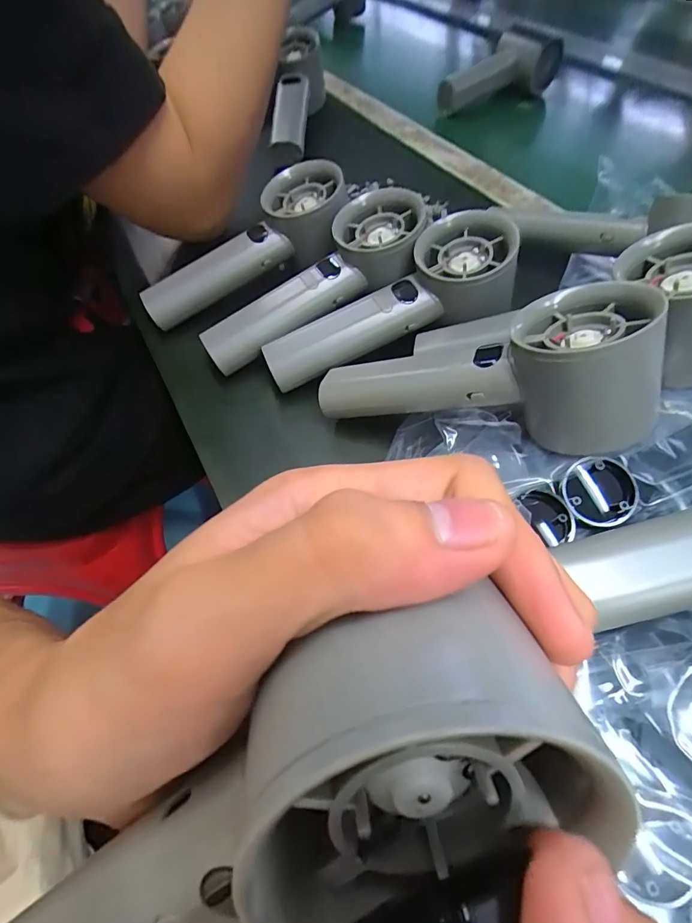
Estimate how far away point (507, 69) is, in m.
0.48
